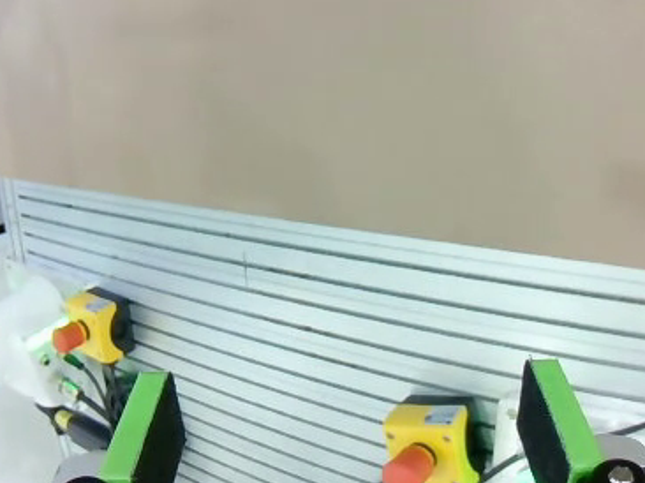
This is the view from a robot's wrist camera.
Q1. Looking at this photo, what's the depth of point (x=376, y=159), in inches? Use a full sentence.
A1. The depth of point (x=376, y=159) is 16 in.

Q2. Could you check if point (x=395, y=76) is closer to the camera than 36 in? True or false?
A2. true

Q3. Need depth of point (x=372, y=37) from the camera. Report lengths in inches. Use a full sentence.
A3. Looking through the camera, point (x=372, y=37) is about 15 in away.

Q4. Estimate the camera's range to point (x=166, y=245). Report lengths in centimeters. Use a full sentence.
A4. Seen from the camera, point (x=166, y=245) lies at a depth of 76 cm.

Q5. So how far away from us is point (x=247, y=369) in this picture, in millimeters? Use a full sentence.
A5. From where the picture was taken, point (x=247, y=369) is about 745 mm away.

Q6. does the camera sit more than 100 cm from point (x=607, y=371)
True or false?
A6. false

